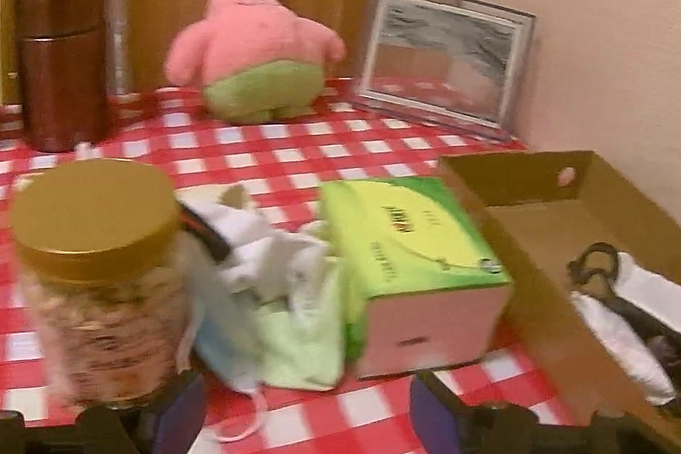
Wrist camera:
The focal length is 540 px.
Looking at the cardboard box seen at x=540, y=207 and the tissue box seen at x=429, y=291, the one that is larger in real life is the cardboard box.
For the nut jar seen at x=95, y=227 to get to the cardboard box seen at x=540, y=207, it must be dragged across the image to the right.
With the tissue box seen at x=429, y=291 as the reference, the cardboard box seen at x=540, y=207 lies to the right in the picture.
